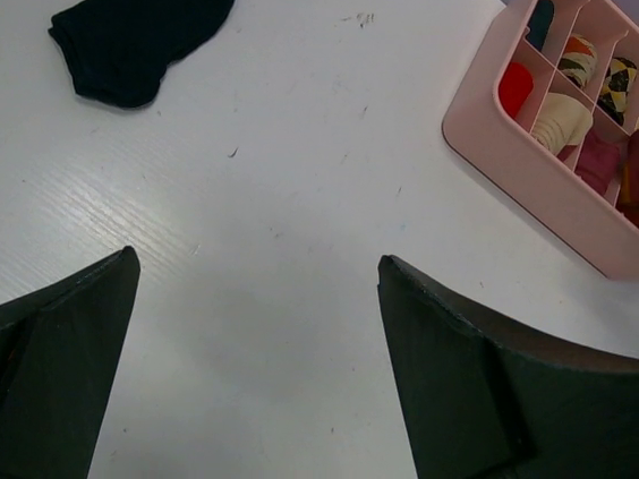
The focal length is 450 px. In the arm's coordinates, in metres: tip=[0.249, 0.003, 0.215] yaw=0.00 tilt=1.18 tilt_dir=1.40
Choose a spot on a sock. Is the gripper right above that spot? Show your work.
Sock: at (169, 2)
Where the gripper would land: (166, 299)
Error right in the image ~ -0.018 m
Error up in the image ~ 0.249 m
Image right, in the arm's axes = (cos(yaw), sin(yaw)) = (cos(0.00), sin(0.00)) = (1.000, 0.000)
Image up, in the arm's axes = (-sin(yaw), cos(yaw)) = (0.000, 1.000)
Move = error right * image right + error up * image up = -0.018 * (1.000, 0.000) + 0.249 * (0.000, 1.000) = (-0.018, 0.249) m
New position = tip + move = (0.249, 0.003) + (-0.018, 0.249) = (0.231, 0.252) m
Length of the move = sqrt((-0.018)**2 + 0.249**2) = 0.250 m
Lined up (within 0.02 m)? 0.250 >= 0.02, so no
